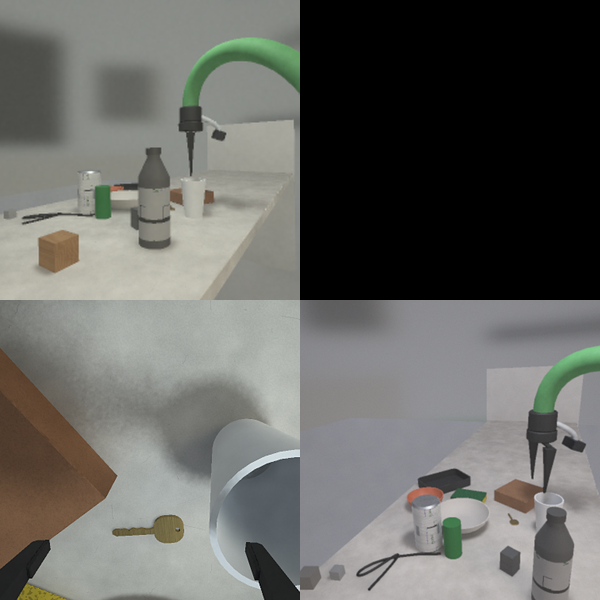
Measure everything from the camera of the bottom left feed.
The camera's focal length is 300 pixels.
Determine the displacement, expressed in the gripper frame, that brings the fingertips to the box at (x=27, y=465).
Left 0.079 metres, up 0.006 metres, forward 0.070 metres
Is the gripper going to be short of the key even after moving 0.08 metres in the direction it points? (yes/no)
Yes
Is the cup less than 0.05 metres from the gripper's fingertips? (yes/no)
No
